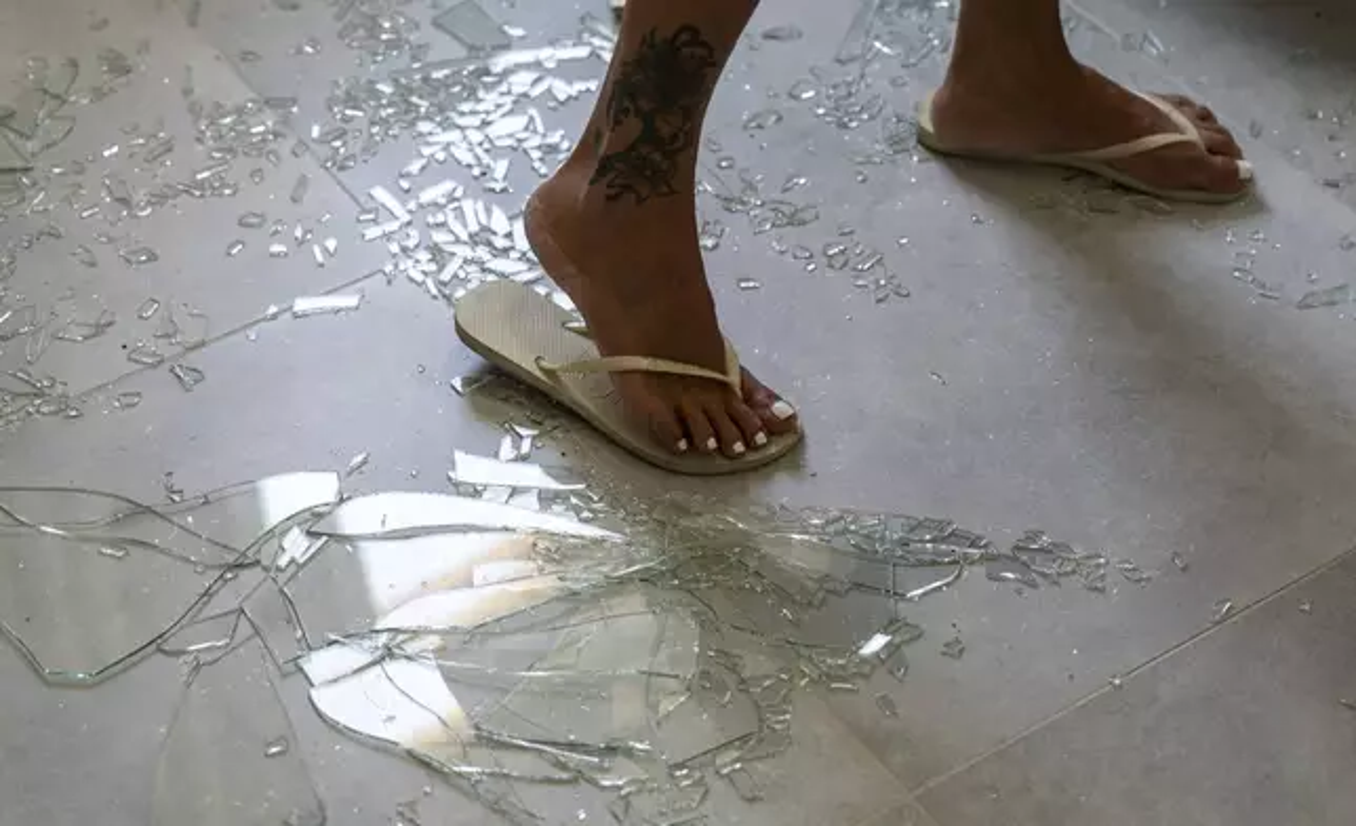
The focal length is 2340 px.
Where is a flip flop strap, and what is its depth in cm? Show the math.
Location: (649, 367)
Endpoints: (537, 363), (740, 371)
Span in pixels = √((740 - 537)² + (371 - 363)²) = 203 px
Real span ≈ 13.7 cm
Depth = focal length · real span / span in pixels = 2340 · 13.7 / 203 = 157.9 cm
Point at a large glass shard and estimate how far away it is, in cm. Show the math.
Location: (439, 517)
Endpoints: (318, 521), (615, 536)
Span in pixels = √((615 - 318)² + (536 - 521)²) = 297 px
Real span ≈ 19.7 cm
Depth = focal length · real span / span in pixels = 2340 · 19.7 / 297 = 155.2 cm
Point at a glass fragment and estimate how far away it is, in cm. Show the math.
Location: (510, 475)
Endpoints: (453, 466), (582, 483)
Span in pixels = √((582 - 453)² + (483 - 466)²) = 130 px
Real span ≈ 8.7 cm
Depth = focal length · real span / span in pixels = 2340 · 8.7 / 130 = 156.6 cm
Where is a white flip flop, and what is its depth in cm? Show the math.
Location: (586, 374)
Endpoints: (460, 302), (759, 466)
Span in pixels = √((759 - 460)² + (466 - 302)²) = 341 px
Real span ≈ 23.7 cm
Depth = focal length · real span / span in pixels = 2340 · 23.7 / 341 = 162.6 cm
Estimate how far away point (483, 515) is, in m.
1.549
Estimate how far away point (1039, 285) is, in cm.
172.4
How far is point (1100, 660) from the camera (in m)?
1.474
